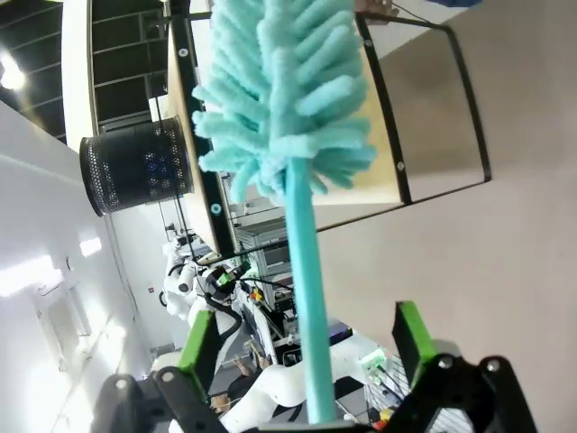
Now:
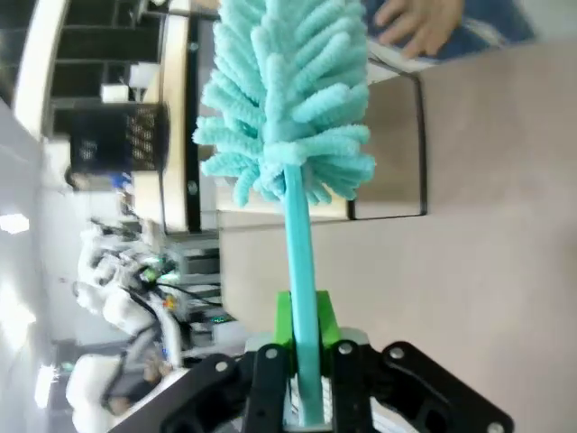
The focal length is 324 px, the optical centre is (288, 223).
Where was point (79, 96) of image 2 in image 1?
[127, 114]
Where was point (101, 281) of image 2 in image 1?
[186, 288]
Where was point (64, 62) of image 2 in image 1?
[103, 85]
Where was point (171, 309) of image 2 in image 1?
[260, 301]
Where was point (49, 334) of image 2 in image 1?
[145, 343]
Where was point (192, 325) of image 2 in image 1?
[285, 313]
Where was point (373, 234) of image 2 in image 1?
[438, 209]
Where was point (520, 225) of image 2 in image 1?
out of view
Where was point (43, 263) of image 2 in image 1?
[128, 278]
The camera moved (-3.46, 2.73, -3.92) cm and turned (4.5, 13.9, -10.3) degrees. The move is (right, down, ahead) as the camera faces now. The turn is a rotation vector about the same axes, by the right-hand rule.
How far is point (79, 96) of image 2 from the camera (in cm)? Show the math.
Same point in image 1: (127, 114)
Lens distortion: too large to triangulate
Estimated depth ≈ 444.5 cm
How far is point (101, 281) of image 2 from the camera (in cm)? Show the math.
Same point in image 1: (186, 288)
Lens distortion: too large to triangulate
Estimated depth ≈ 173.3 cm
